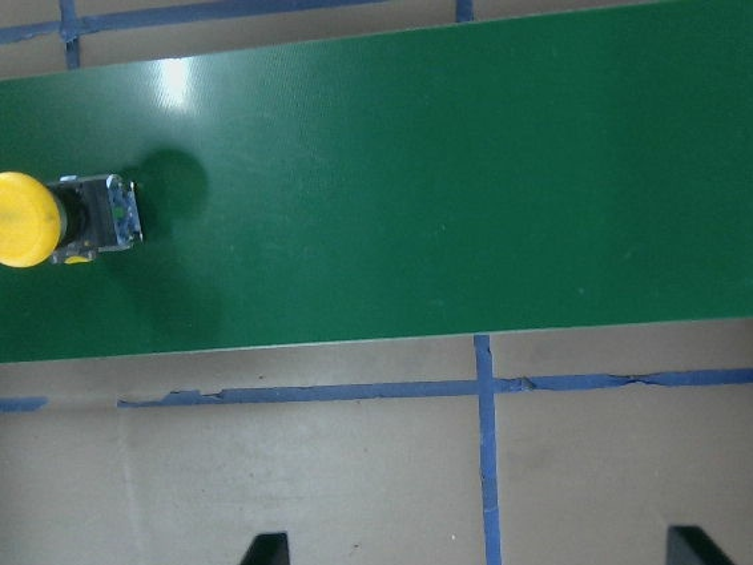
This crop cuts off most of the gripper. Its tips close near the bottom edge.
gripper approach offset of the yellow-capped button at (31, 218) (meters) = 0.115
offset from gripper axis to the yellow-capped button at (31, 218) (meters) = 0.183 left, 0.089 up
